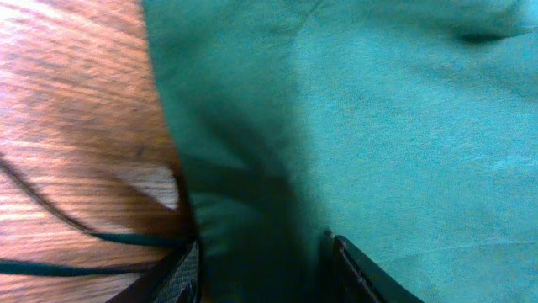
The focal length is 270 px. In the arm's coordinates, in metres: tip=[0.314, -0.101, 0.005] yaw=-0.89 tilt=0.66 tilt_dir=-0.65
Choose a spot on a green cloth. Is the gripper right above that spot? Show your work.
Green cloth: at (350, 106)
Spot straight below the gripper: (259, 242)
Offset right in the image ≈ 0.041 m
Offset up in the image ≈ 0.046 m
Image right, in the arm's axes = (cos(yaw), sin(yaw)) = (cos(-0.89), sin(-0.89)) = (0.629, -0.777)
Image up, in the arm's axes = (-sin(yaw), cos(yaw)) = (0.777, 0.629)
Move = offset right × image right + offset up × image up = 0.041 × (0.629, -0.777) + 0.046 × (0.777, 0.629) = (0.062, -0.003) m
Goal = tip + move = (0.314, -0.101) + (0.062, -0.003) = (0.376, -0.104) m
Distance to move = √(0.062² + (-0.003)²) = 0.062 m
Lined up (within 0.02 m)? 0.062 ≥ 0.02, so no
